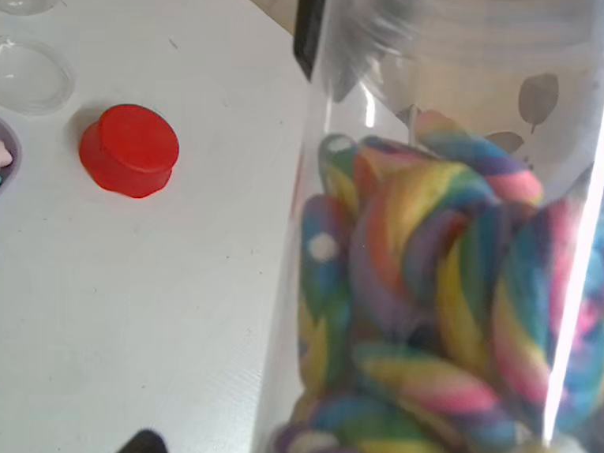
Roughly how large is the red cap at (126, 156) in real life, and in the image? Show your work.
Physical size ≈ 7.0 cm
Edges: (98, 185), (164, 119)
Apparent size = √((164 − 98)² + (185 − 119)²) = 93 px
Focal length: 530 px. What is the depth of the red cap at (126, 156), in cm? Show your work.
Distance from the camera = focal length × physical size ÷ apparent size = 530 × 7.0 ÷ 93 = 39.9 cm
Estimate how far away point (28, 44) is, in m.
0.436
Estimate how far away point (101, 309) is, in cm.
36.2
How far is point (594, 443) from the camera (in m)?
0.074
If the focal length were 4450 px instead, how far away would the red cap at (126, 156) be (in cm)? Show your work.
Distance from the camera = focal length × physical size ÷ apparent size = 4450 × 7.0 ÷ 93 = 334.9 cm
